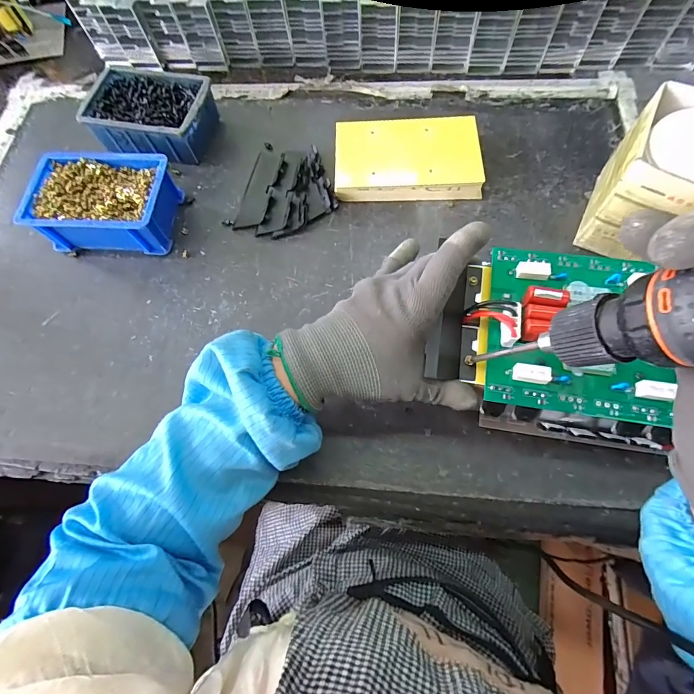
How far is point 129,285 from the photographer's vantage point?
0.422 meters

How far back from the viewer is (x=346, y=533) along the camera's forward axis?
440 millimetres

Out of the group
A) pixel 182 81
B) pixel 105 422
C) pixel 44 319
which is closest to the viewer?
pixel 105 422

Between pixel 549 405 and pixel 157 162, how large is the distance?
44.9 cm

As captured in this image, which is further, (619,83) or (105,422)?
(619,83)

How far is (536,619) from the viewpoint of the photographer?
45.8cm

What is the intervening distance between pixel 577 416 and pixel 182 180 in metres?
0.505

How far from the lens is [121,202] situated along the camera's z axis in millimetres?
413

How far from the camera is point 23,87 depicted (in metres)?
0.583

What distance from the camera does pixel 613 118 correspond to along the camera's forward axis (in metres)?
0.481

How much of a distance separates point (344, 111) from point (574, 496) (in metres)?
0.520

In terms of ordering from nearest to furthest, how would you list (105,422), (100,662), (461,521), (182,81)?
(100,662)
(461,521)
(105,422)
(182,81)

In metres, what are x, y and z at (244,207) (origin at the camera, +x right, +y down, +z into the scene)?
(-0.121, -0.166, 0.454)

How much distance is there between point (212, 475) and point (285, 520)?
0.834 ft

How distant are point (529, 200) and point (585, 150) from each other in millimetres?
107

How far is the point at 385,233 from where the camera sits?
439mm

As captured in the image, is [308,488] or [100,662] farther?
[308,488]

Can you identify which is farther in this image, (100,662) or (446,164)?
(446,164)

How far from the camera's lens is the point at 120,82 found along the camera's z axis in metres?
0.492

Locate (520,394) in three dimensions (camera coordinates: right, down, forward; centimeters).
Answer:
(11.9, 3.3, 26.3)

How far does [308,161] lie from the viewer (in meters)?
0.461

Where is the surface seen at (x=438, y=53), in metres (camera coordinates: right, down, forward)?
(0.124, -0.395, 0.518)

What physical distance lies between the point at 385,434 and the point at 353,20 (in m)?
0.522
